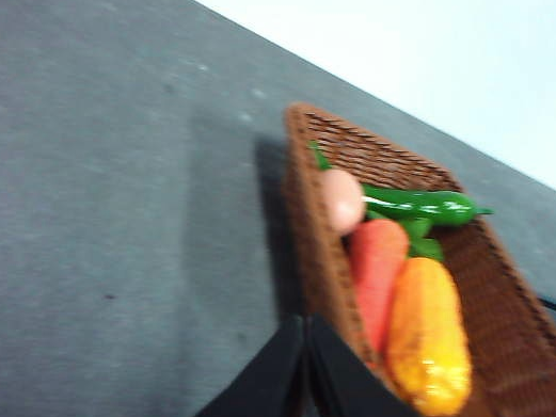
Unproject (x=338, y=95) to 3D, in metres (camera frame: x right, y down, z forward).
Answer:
(0.087, -0.162, 0.690)

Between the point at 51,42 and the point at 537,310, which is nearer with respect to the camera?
the point at 537,310

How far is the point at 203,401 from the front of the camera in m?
0.236

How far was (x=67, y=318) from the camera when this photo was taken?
0.235m

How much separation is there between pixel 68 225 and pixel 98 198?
0.101 ft

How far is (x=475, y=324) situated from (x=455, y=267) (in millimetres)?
57

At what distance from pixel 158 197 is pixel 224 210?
4.9 centimetres

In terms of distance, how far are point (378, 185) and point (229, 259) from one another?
7.86 inches

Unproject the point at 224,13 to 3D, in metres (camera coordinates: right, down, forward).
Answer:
(-0.073, -0.271, 0.682)

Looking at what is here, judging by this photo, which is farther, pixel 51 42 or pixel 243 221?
pixel 51 42

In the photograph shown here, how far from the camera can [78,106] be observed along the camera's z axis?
1.187 feet

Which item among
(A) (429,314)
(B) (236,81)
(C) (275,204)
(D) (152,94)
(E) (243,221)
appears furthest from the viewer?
(B) (236,81)

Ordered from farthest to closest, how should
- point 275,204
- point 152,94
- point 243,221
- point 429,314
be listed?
1. point 152,94
2. point 275,204
3. point 243,221
4. point 429,314

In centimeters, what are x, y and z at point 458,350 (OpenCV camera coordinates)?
(9.9, 7.8, 26.2)

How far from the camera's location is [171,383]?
235 mm

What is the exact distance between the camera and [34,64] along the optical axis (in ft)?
1.227

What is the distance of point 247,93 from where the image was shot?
1.745 feet

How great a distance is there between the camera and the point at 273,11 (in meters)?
0.681

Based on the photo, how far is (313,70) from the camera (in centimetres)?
70.9

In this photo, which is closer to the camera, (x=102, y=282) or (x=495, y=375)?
(x=102, y=282)

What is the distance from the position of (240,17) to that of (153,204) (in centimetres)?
44.9

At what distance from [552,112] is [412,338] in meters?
0.720

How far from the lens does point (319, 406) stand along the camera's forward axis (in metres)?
0.102
